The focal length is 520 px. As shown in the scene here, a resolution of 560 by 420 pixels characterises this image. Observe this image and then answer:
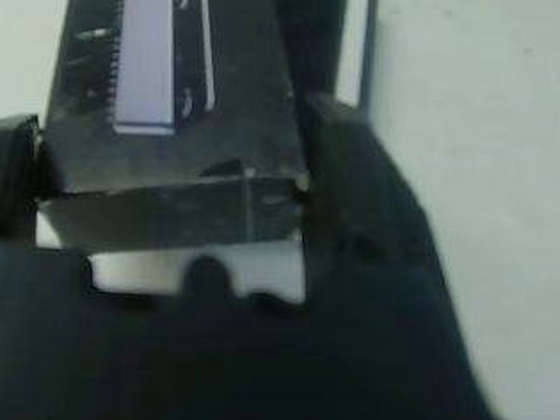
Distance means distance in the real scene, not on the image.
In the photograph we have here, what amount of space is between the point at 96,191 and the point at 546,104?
0.592 ft

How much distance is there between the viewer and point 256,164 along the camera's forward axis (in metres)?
0.095

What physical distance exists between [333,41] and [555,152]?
0.085 meters

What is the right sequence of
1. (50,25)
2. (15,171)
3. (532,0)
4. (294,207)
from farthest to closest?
(532,0) > (50,25) > (294,207) > (15,171)

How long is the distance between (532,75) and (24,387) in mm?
222

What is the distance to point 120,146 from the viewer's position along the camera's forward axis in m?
0.097

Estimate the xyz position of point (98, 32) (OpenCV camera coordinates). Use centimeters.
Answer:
(-4.1, -4.1, 11.3)

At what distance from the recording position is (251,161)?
96 millimetres

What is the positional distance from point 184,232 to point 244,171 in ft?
0.065

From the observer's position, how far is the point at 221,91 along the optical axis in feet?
0.340

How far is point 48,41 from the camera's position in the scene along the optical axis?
195 mm

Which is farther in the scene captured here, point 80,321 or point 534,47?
point 534,47

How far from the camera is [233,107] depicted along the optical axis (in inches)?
4.01

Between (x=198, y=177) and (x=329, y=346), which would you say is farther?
(x=198, y=177)

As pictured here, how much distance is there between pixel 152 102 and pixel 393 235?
5.4cm

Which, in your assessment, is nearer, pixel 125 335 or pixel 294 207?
pixel 125 335

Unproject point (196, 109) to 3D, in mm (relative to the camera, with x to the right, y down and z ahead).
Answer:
(-16, -20, 101)

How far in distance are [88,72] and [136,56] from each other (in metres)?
0.011

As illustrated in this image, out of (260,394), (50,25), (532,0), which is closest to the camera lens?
(260,394)

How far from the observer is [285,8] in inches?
7.41

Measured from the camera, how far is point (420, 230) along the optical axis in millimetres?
81

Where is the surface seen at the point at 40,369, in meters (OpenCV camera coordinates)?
(-0.022, 0.015, 0.046)

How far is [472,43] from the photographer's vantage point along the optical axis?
22.6cm
